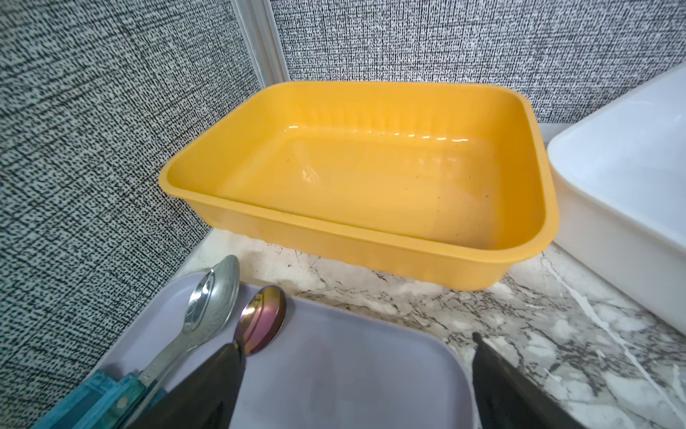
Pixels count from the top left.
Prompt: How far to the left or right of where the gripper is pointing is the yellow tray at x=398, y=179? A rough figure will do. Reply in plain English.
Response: Probably 6 cm right.

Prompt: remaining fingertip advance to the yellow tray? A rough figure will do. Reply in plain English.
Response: 21 cm in the pointing direction.

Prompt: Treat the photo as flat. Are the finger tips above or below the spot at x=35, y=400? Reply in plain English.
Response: The finger tips appear above the spot at x=35, y=400 in the photo.

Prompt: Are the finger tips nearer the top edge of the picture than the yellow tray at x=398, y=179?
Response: No.

